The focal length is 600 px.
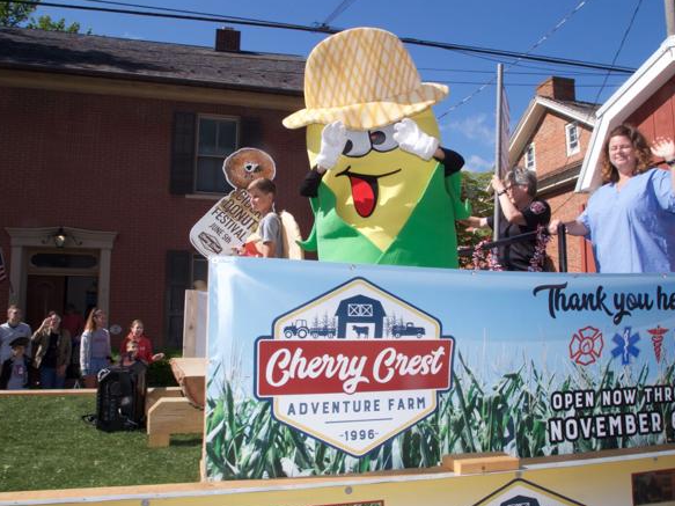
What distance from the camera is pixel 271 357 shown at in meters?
2.01

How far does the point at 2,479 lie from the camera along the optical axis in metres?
3.28

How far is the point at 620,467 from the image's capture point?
89.9 inches

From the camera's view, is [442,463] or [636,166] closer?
[442,463]

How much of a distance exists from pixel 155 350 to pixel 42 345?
2.82 meters

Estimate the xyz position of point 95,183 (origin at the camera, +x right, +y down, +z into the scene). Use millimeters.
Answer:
(-5018, -1444, 12554)

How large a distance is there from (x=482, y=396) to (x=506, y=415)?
0.48ft

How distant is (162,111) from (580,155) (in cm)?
1436

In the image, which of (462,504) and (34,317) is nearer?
(462,504)

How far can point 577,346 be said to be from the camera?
2452 mm

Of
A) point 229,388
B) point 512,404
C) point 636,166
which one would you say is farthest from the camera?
point 636,166

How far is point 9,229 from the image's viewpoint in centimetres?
1203

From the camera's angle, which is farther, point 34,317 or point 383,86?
point 34,317

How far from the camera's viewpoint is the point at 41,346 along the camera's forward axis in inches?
384

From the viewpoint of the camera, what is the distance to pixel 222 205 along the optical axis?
4987 millimetres

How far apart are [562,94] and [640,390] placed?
2354 cm

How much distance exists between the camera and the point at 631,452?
2.42 meters

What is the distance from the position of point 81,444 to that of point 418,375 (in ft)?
10.2

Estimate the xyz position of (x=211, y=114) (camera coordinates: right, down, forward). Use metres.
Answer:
(-2.82, -3.11, 13.44)

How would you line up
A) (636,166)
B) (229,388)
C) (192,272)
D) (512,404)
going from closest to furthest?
1. (229,388)
2. (512,404)
3. (636,166)
4. (192,272)

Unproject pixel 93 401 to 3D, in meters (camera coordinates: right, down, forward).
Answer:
(-2.47, 1.50, 6.14)

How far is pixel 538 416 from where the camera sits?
237 centimetres

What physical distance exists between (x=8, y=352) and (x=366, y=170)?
7727 mm
